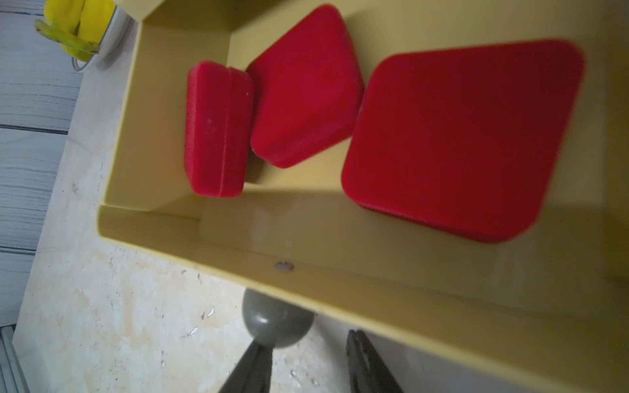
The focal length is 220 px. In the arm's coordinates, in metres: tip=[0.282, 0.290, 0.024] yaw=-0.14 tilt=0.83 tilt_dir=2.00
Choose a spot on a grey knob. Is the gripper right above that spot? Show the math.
Grey knob: at (277, 324)
Going straight down, the gripper lands at: (325, 327)
Gap right in the picture ≈ 0.003 m
Gap up in the picture ≈ 0.010 m
Picture right, in the arm's axes = (cos(yaw), sin(yaw)) = (cos(-0.14), sin(-0.14)) = (0.990, -0.140)
Picture up, in the arm's axes = (-sin(yaw), cos(yaw)) = (0.140, 0.990)
Move = gap right × picture right + gap up × picture up = 0.003 × (0.990, -0.140) + 0.010 × (0.140, 0.990) = (0.004, 0.009) m
Goal = tip + move = (0.282, 0.290) + (0.004, 0.009) = (0.286, 0.299) m
Distance to move = √(0.004² + 0.009²) = 0.010 m
Lined up (within 0.02 m)? 0.010 < 0.02, so yes
